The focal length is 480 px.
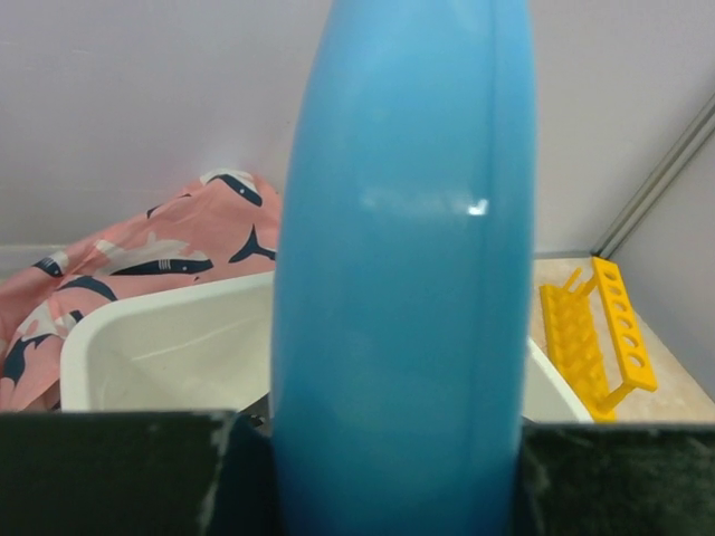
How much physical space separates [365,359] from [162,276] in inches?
18.76

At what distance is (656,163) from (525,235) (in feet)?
2.942

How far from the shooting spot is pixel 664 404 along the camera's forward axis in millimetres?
640

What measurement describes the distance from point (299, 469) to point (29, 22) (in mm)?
474

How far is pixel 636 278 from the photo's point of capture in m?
0.876

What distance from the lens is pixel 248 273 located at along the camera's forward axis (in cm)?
53.4

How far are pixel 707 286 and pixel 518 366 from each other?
886mm

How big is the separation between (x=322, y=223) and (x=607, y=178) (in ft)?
2.744

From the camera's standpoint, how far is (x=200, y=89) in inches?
18.86

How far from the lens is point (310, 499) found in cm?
7.4

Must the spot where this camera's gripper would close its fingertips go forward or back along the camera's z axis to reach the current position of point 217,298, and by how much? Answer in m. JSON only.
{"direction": "forward", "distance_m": 0.207}

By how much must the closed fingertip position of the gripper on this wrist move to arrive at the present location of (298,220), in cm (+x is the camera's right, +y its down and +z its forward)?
(-1.6, -2.7, -7.4)

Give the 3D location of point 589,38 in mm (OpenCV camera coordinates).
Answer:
(286, -283, 577)

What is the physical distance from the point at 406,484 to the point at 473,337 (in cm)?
2.3

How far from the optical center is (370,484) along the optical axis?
7.0 cm

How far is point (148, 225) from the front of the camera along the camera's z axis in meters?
0.483

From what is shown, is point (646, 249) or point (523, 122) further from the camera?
point (646, 249)

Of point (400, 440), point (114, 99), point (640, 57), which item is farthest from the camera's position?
point (640, 57)

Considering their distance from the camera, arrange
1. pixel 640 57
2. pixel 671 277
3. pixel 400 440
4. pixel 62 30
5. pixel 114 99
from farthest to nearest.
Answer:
pixel 671 277, pixel 640 57, pixel 114 99, pixel 62 30, pixel 400 440

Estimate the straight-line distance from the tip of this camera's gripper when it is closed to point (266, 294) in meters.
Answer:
0.244

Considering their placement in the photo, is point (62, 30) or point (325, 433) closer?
point (325, 433)

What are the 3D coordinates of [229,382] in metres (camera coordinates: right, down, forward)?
(-0.029, 0.026, 0.111)

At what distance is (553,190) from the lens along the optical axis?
75.7cm

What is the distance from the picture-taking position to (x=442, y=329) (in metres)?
0.067

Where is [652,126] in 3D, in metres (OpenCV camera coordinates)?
(0.464, -0.222, 0.730)

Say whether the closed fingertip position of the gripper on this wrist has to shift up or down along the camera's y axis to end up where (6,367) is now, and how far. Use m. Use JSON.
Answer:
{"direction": "down", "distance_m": 0.055}

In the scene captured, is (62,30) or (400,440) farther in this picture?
(62,30)
